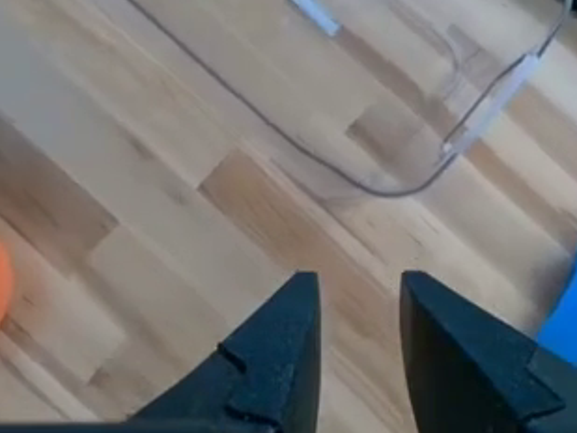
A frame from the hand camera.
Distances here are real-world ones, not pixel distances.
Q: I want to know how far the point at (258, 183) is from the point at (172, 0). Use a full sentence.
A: In the real scene, the point at (258, 183) and the point at (172, 0) are separated by 0.132 meters, point to point.
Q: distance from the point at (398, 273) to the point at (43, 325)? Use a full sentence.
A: The actual distance between the point at (398, 273) and the point at (43, 325) is close to 0.212 meters.
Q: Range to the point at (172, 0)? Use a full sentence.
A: By my estimate, the point at (172, 0) is 0.388 meters from the camera.
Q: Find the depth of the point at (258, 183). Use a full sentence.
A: Measured from the camera, the point at (258, 183) is 0.378 meters away.
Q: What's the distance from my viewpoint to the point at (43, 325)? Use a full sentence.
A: From where the picture was taken, the point at (43, 325) is about 0.351 meters away.
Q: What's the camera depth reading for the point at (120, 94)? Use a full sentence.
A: The range from the camera to the point at (120, 94) is 0.375 meters.
